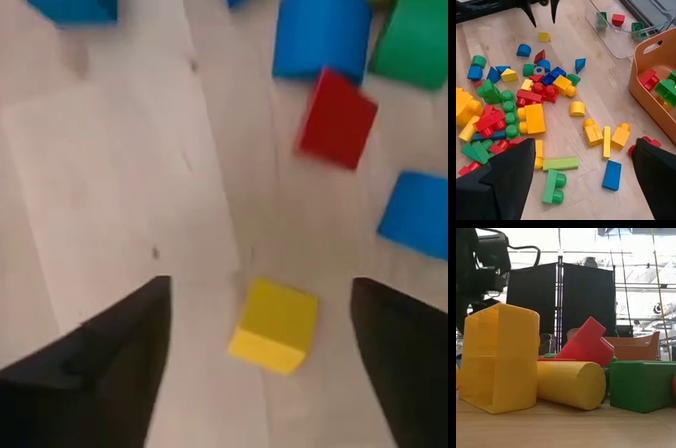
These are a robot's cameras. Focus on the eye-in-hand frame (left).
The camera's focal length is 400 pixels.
How far must the end effector move forward until its tips are level with the small yellow cube near (273, 326)?
[a] 7.9 cm [b] 5.2 cm
Answer: [b]
For this frame, decide whether the end effector is aligned with the small yellow cube near (273, 326) to within 2.1 cm.
[a] No [b] Yes
Answer: [a]
